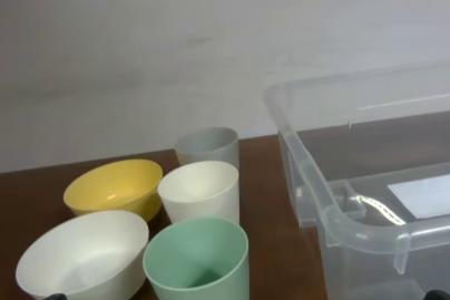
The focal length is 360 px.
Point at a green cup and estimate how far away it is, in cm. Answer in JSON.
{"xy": [196, 262], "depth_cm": 29.6}
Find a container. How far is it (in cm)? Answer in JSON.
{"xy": [443, 154], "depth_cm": 45.2}
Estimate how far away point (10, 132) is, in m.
0.588
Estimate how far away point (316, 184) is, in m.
0.193
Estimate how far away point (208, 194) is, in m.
0.370
